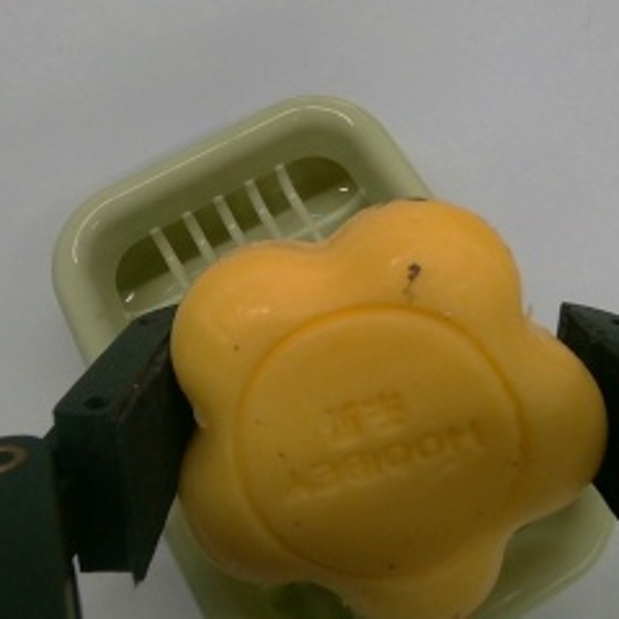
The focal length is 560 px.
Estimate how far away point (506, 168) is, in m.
0.163
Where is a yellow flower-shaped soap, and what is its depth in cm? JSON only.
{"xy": [403, 413], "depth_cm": 6.9}
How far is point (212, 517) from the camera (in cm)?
7.4
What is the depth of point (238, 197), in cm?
14.1
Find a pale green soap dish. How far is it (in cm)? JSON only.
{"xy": [277, 179], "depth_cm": 14.3}
